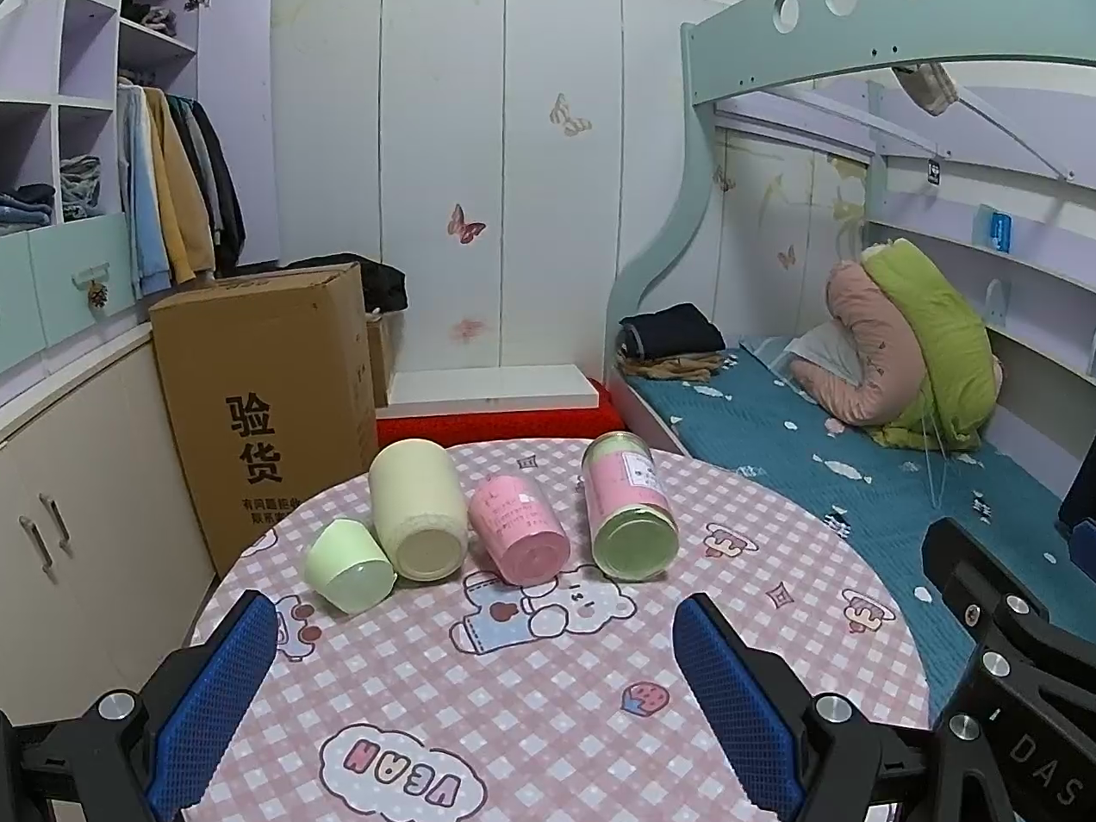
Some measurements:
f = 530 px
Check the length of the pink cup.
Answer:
92 mm
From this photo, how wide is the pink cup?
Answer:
57 mm
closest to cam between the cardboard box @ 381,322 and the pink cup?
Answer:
The pink cup
